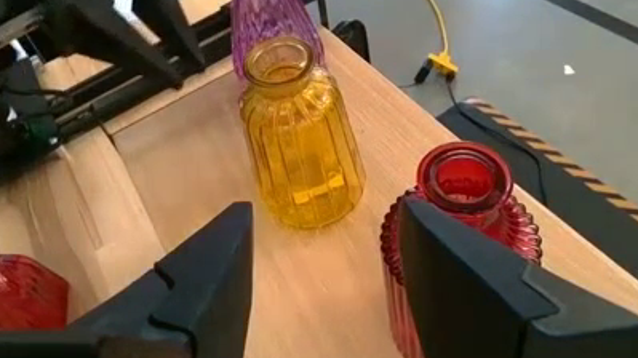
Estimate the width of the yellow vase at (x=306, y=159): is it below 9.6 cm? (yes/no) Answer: yes
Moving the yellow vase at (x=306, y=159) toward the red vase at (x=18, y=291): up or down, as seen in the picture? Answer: down
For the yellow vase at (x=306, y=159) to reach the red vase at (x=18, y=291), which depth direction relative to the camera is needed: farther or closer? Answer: farther
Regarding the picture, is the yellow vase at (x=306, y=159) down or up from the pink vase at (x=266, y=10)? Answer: down
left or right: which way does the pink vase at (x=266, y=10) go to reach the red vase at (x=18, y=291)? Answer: left
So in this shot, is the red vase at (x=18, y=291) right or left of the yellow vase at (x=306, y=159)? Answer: left
